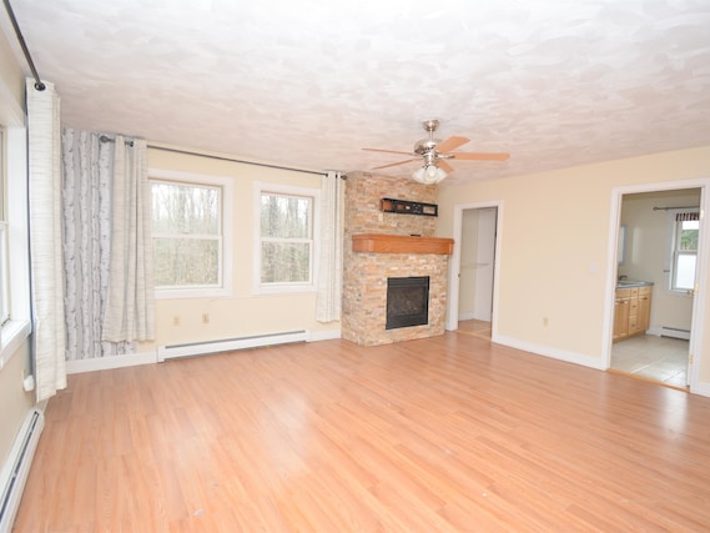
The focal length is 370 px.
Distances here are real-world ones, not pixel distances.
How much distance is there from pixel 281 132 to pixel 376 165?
150 cm

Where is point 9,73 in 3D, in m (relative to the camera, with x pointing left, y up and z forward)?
(2.00, 1.12, 2.17)

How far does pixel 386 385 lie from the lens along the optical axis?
3597 millimetres

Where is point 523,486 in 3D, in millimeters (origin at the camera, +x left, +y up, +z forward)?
(-961, -1250, 2091)

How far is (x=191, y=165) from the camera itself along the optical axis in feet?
13.7

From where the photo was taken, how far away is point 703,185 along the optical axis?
11.6 feet

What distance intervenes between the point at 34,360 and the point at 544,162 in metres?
5.08

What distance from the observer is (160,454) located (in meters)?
2.32

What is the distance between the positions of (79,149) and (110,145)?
26 cm

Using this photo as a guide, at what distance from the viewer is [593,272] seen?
4.34 meters

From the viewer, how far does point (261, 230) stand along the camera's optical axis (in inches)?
189

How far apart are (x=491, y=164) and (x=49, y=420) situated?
15.7 feet

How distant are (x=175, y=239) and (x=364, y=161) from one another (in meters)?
2.39

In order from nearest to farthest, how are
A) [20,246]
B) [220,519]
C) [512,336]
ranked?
[220,519], [20,246], [512,336]

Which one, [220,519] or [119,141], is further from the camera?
[119,141]

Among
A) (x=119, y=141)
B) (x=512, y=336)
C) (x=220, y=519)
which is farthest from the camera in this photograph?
(x=512, y=336)

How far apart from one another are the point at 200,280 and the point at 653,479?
4418mm

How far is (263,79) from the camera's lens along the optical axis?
7.89ft

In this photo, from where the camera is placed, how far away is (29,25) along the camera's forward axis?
6.31ft

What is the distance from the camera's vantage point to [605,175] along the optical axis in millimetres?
4196

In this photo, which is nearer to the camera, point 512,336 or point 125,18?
point 125,18

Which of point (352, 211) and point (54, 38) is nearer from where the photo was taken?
point (54, 38)

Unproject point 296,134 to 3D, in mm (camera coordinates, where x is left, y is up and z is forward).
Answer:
(553, 1255, 3515)
